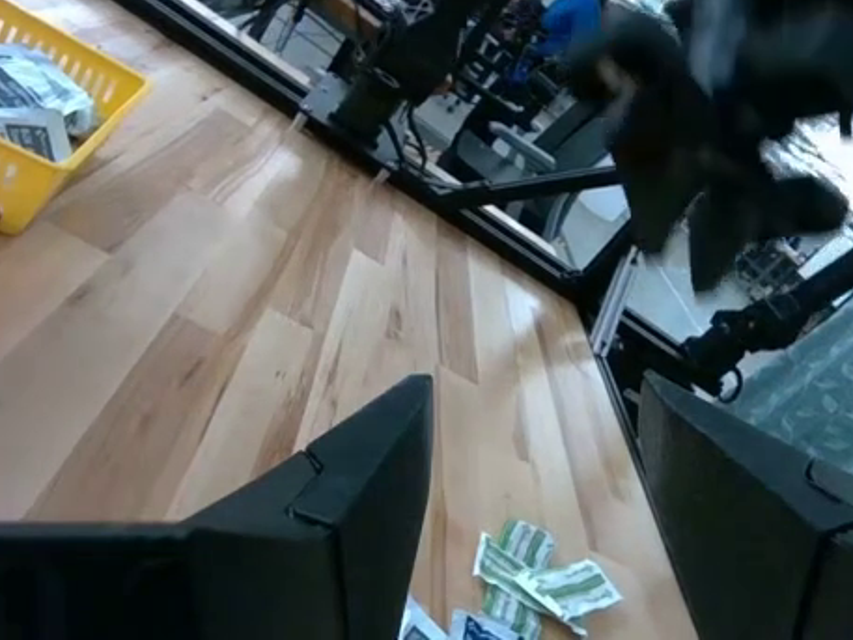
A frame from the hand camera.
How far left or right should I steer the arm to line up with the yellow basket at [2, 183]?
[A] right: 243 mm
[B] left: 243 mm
[B] left: 243 mm
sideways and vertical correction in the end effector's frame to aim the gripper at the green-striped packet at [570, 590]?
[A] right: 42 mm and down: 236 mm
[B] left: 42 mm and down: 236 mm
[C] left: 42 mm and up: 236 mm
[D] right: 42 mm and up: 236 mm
[A] right: 42 mm and down: 236 mm
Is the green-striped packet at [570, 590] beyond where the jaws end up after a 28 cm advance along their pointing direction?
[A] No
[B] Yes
[A] No
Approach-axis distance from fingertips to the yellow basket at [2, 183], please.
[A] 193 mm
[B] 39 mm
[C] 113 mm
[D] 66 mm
[A] 193 mm
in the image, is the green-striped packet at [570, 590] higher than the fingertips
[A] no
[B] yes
[A] no
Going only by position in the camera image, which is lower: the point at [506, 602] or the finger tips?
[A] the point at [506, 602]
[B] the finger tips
[A] the point at [506, 602]
